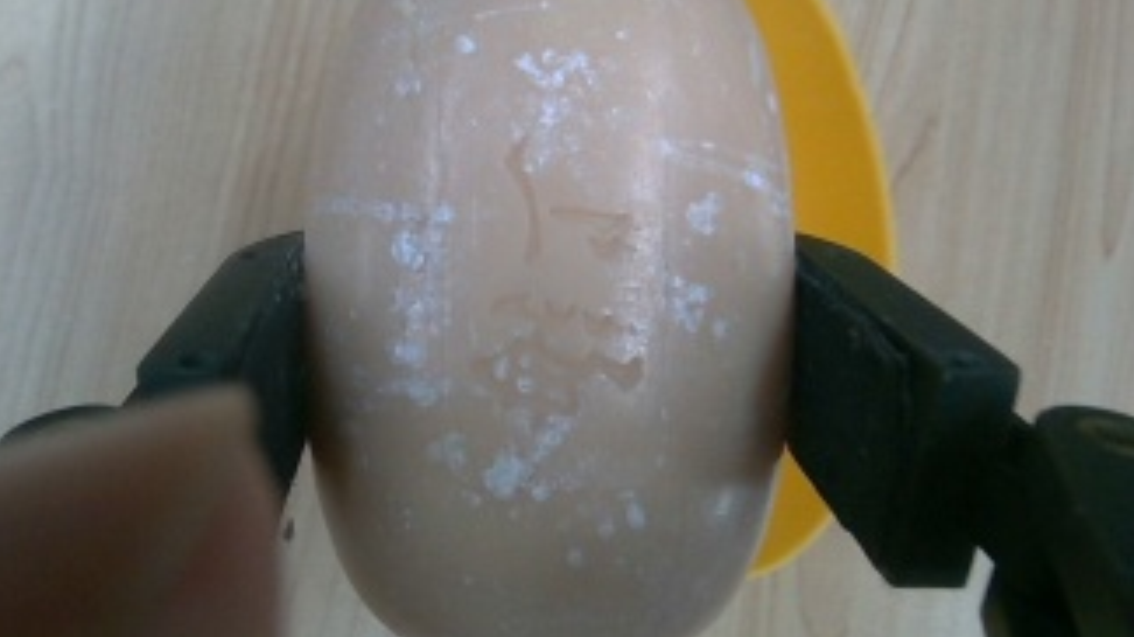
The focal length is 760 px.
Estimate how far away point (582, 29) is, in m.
0.076
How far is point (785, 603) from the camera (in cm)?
18.9
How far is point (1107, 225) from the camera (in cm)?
19.8
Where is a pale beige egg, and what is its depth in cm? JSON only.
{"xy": [547, 229], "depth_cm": 7.2}
